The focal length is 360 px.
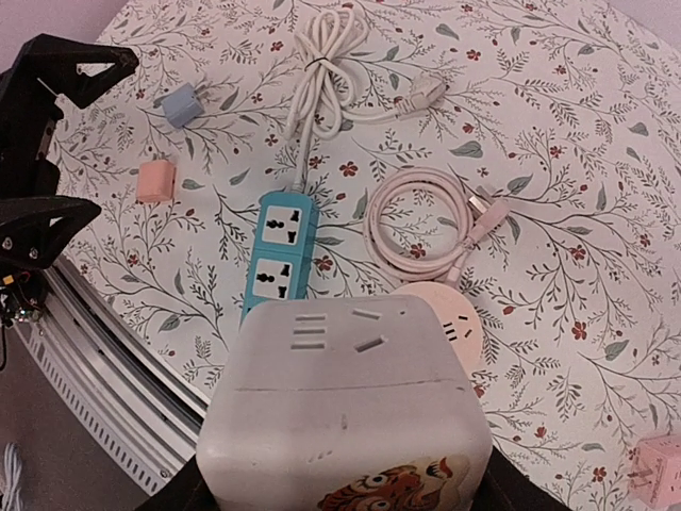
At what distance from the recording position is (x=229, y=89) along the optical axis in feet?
1.297

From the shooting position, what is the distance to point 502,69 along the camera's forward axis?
344 mm

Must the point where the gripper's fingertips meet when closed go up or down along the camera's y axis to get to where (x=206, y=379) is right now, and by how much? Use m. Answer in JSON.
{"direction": "down", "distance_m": 0.078}

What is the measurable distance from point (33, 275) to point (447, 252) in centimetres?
55.1

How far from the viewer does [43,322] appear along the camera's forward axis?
397 mm

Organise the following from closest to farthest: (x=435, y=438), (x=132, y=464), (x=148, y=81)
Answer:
(x=435, y=438) → (x=132, y=464) → (x=148, y=81)

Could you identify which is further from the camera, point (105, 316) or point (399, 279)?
point (105, 316)

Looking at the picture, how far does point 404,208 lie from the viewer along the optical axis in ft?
1.111

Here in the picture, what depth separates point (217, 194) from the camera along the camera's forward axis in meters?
0.374

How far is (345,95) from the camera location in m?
0.367

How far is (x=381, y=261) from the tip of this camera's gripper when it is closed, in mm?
243

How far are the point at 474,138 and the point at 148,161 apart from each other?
1.246 feet

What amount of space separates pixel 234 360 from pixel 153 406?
0.367 metres

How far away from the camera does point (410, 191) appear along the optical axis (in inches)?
13.38

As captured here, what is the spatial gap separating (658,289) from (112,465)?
0.674m

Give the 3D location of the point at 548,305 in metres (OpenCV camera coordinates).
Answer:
(0.194, 0.048, 0.302)

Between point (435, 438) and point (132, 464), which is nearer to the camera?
point (435, 438)

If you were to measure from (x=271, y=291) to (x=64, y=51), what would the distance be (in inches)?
9.80

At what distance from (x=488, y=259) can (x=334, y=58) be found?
0.278 metres

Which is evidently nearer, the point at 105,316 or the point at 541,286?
the point at 541,286

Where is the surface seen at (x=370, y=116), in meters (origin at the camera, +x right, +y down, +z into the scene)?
(0.029, -0.139, 0.352)

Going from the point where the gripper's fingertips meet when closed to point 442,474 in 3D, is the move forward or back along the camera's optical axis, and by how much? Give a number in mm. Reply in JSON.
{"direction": "back", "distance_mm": 38}

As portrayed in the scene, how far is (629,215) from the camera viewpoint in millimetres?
298

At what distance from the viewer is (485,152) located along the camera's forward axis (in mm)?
334

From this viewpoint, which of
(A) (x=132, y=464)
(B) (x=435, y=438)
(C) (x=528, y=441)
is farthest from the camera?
(A) (x=132, y=464)

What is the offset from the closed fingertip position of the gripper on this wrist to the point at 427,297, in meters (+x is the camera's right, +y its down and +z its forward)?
(0.069, -0.016, 0.202)

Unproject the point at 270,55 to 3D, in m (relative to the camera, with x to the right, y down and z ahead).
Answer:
(-0.087, -0.241, 0.394)
